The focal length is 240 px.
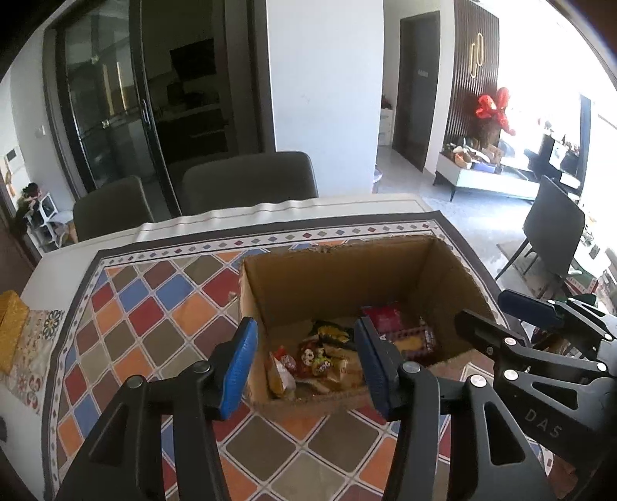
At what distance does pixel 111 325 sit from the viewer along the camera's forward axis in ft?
1.096

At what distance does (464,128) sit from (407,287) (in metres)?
2.534

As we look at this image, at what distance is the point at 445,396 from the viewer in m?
0.064

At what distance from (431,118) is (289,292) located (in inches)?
116.28

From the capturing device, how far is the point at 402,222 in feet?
1.738

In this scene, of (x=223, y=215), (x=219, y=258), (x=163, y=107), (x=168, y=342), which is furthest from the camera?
(x=163, y=107)

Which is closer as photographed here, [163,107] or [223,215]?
[223,215]

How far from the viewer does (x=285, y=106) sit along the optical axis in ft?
3.360

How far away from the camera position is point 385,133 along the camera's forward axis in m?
2.980

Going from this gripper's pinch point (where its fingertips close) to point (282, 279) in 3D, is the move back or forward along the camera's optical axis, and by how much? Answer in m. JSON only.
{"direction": "forward", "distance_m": 0.130}

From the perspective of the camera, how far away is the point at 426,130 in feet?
7.581

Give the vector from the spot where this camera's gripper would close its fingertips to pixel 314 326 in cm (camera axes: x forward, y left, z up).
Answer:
(20.0, -1.2, -5.8)

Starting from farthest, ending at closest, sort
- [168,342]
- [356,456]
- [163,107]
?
[163,107]
[168,342]
[356,456]

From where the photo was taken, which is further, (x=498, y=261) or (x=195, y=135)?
(x=195, y=135)

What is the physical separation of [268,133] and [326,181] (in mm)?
460

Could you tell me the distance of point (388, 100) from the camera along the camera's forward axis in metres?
2.751

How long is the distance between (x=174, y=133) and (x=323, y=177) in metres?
2.472

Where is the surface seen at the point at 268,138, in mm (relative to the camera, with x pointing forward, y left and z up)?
(1140, 202, 664)

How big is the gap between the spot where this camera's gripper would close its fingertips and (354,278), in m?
0.163

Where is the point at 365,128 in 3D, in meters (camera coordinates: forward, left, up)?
(1.161, -0.339, 0.757)

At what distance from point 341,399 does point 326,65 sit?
4.302 ft

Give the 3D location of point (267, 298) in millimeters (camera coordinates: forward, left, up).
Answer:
(282, 47, -44)

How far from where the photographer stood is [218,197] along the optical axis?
58.9 cm

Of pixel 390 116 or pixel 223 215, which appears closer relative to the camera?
pixel 223 215

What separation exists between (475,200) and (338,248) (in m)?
2.624

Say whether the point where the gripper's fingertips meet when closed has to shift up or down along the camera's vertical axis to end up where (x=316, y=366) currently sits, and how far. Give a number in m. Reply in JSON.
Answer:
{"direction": "down", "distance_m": 0.090}

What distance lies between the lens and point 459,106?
160.8cm
